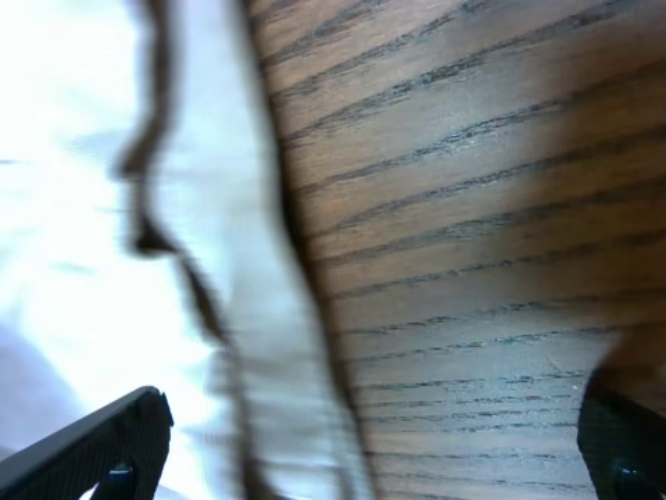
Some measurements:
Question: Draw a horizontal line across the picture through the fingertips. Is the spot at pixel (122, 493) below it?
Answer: yes

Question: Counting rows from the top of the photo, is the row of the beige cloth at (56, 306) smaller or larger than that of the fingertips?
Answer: smaller

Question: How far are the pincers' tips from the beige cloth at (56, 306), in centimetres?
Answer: 12.3 cm

